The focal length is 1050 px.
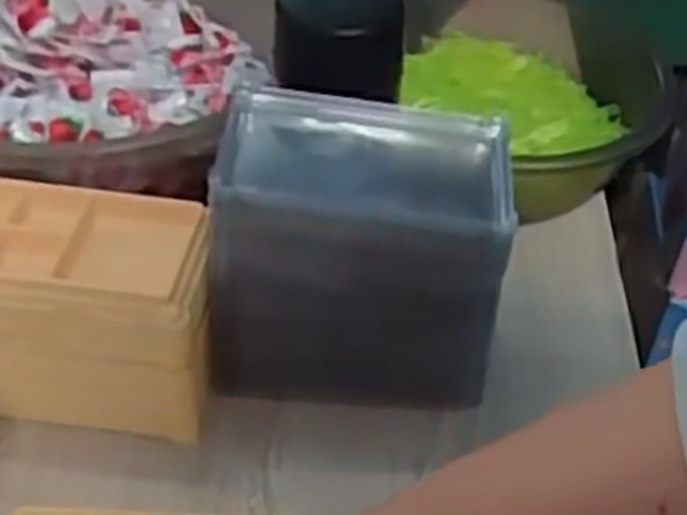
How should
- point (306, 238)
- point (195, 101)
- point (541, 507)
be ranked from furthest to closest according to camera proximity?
point (195, 101)
point (306, 238)
point (541, 507)

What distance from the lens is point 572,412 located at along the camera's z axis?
0.324 meters

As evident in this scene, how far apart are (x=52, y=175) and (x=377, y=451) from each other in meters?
0.232

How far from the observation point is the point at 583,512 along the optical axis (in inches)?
12.08

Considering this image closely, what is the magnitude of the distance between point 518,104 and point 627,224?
385mm

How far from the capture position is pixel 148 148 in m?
0.574

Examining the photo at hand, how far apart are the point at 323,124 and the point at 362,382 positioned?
136mm

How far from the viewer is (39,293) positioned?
0.491 meters

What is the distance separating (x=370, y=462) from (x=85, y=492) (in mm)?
143

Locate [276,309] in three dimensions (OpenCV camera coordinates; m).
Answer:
(-0.033, 0.026, 0.522)

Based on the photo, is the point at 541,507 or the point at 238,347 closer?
the point at 541,507

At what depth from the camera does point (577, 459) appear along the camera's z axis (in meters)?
0.313

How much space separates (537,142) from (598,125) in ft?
0.208

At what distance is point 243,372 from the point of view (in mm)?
549

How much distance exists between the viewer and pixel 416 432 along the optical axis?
1.835 ft

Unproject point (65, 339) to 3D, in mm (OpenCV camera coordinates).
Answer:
(-130, 39, 501)

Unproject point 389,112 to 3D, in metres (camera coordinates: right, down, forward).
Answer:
(0.024, -0.074, 0.537)

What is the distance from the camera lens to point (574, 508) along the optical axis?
309mm

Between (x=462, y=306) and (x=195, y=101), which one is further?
(x=195, y=101)

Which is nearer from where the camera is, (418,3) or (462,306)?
(462,306)

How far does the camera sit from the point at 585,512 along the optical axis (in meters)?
0.306

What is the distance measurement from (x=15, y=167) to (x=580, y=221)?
36.0 centimetres

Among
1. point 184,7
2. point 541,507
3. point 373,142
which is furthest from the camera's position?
point 184,7
